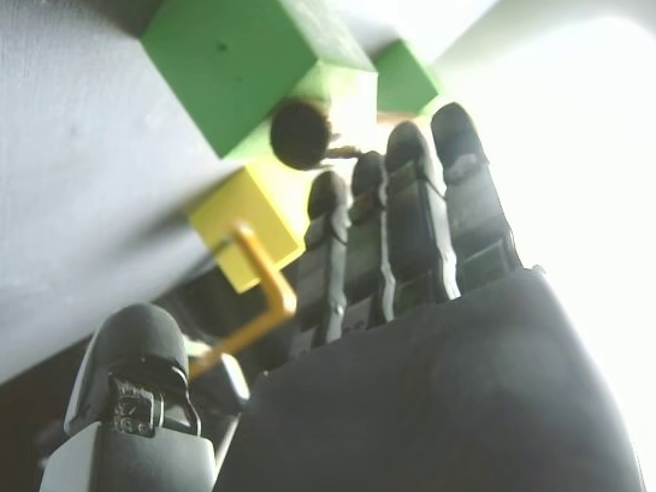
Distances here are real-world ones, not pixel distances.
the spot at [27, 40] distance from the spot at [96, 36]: 26 mm
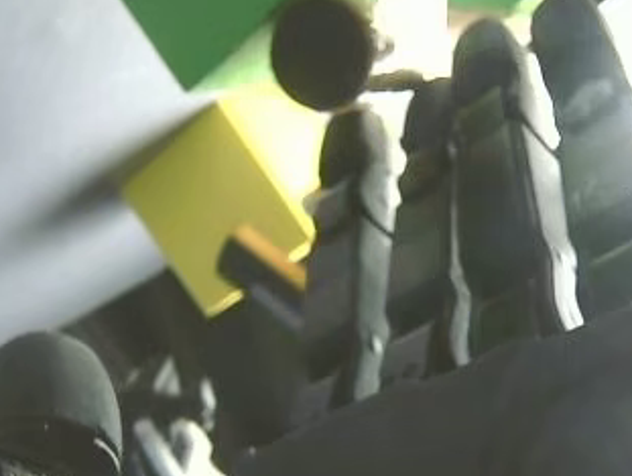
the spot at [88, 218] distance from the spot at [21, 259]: 50 mm
